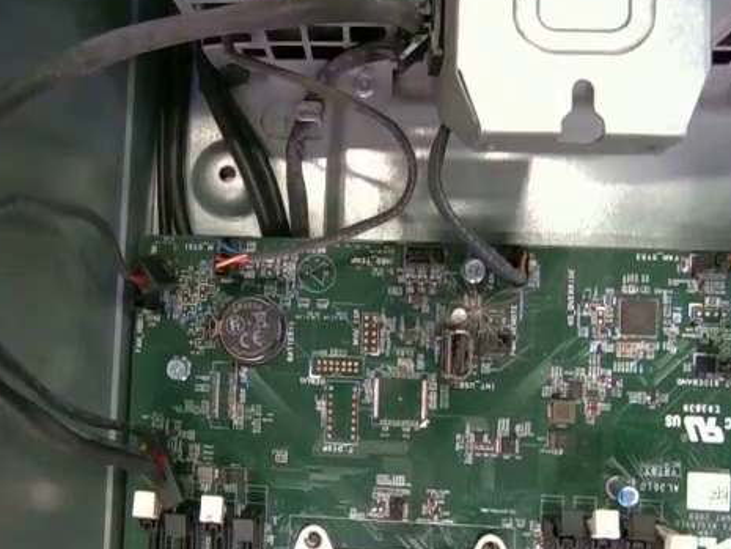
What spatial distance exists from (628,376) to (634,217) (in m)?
0.06

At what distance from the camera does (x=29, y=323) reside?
5.71 inches

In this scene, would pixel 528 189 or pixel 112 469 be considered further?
pixel 528 189

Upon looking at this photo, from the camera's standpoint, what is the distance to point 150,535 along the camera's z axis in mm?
189

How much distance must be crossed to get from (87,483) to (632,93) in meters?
0.17

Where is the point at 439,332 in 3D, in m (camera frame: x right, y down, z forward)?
(0.023, 0.019, 0.200)

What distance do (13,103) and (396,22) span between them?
0.08 m

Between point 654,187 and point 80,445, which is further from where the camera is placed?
point 654,187

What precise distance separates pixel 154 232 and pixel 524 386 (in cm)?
13.5

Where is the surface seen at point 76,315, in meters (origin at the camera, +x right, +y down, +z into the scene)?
(-0.081, 0.011, 0.169)

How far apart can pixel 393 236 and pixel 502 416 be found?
0.07m

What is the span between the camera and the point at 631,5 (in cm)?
12.5

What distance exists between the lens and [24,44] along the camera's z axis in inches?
5.58

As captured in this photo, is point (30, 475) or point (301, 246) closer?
point (30, 475)

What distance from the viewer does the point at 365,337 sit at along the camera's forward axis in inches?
7.88

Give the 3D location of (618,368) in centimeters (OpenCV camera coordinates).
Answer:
(7.9, 3.0, 19.9)

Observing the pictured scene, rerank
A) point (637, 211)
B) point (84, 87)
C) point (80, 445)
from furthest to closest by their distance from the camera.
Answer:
point (637, 211), point (84, 87), point (80, 445)

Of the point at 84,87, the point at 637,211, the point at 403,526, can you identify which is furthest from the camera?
the point at 637,211

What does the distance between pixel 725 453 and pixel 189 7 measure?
0.21m

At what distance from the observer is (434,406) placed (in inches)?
7.78

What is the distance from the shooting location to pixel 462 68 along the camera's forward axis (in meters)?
0.12

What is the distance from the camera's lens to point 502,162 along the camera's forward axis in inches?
8.63

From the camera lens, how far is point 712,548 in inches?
7.59
